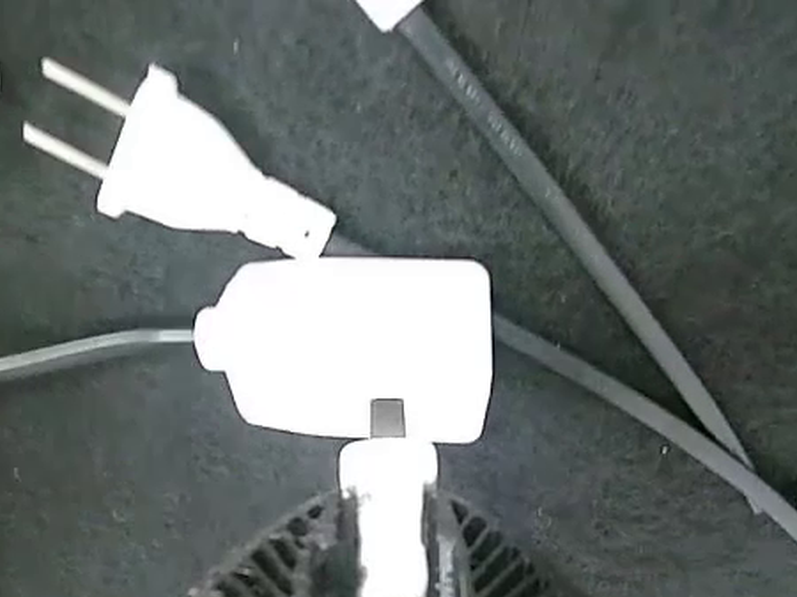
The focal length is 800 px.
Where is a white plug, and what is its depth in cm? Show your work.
Location: (176, 172)
Opposite edges: (168, 225), (194, 104)
Span in pixels = sqrt((194 - 168)^2 + (225 - 104)^2) = 124 px
Actual span: about 2.2 cm
Distance from the camera = focal length * actual span / span in pixels = 800 * 2.2 / 124 = 14.2 cm
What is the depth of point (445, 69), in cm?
13.4
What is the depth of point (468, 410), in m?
0.144
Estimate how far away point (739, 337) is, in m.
0.159
